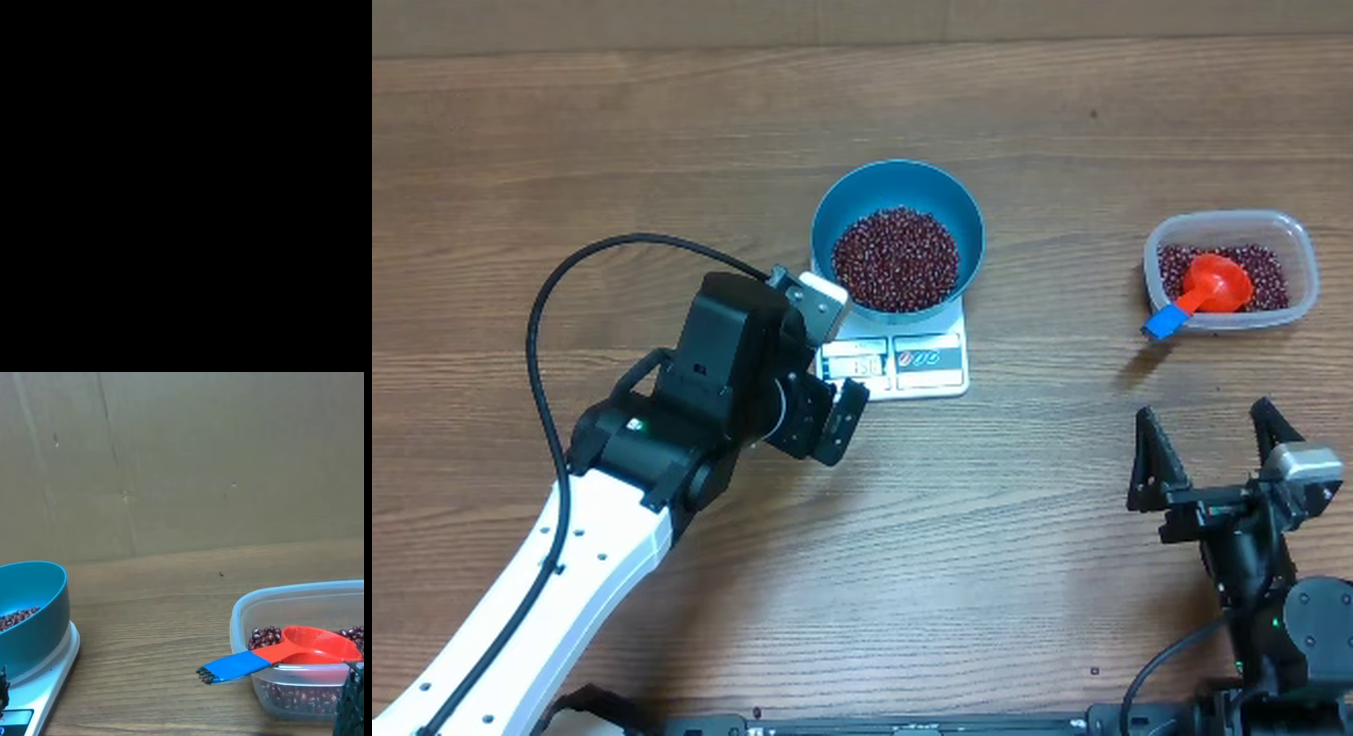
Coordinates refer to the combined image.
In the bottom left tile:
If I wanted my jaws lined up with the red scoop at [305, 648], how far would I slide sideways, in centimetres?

10.6 centimetres right

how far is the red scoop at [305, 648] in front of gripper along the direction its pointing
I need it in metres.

0.155 metres

